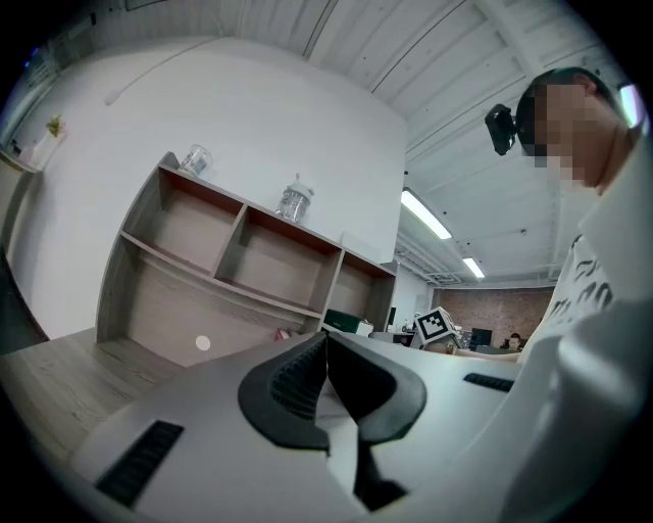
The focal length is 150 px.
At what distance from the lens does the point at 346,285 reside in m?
0.611

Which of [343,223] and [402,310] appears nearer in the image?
[343,223]

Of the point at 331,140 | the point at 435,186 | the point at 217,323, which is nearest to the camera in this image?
the point at 217,323

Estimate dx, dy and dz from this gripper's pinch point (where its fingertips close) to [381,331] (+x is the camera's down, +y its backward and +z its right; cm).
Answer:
(20.9, -40.1, 19.1)

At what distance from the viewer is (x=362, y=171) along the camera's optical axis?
0.727 meters

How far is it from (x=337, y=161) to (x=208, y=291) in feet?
2.458

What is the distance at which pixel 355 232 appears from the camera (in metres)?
0.656

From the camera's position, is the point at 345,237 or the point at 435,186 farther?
the point at 435,186

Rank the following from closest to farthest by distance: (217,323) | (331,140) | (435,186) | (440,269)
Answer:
1. (217,323)
2. (331,140)
3. (435,186)
4. (440,269)

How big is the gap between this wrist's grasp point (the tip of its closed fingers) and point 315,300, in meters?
0.394

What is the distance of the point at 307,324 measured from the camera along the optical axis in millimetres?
475

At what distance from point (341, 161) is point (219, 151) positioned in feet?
1.751

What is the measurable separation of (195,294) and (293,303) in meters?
0.315

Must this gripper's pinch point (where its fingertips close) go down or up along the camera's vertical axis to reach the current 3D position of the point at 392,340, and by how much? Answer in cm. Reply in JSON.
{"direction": "down", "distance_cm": 12.9}

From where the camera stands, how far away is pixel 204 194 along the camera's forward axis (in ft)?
1.205

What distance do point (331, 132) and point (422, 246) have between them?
344.9 centimetres

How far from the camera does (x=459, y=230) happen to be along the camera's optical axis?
234.6 centimetres

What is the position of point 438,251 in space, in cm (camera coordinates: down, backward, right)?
(-17.9, -325.0, 271.5)

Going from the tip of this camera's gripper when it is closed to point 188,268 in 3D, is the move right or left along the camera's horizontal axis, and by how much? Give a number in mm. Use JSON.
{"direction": "left", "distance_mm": 333}

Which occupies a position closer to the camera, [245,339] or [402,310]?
[245,339]

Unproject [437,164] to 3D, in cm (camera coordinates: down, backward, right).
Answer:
(-116.6, -148.5, 137.4)

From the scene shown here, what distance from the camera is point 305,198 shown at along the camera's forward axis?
46.5 cm

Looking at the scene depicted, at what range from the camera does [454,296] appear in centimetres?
411.6

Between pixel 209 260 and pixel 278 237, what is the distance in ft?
0.777

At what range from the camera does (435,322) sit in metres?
0.274

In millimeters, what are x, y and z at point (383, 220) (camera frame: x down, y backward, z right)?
(-198, -740, 289)

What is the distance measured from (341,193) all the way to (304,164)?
20.1cm
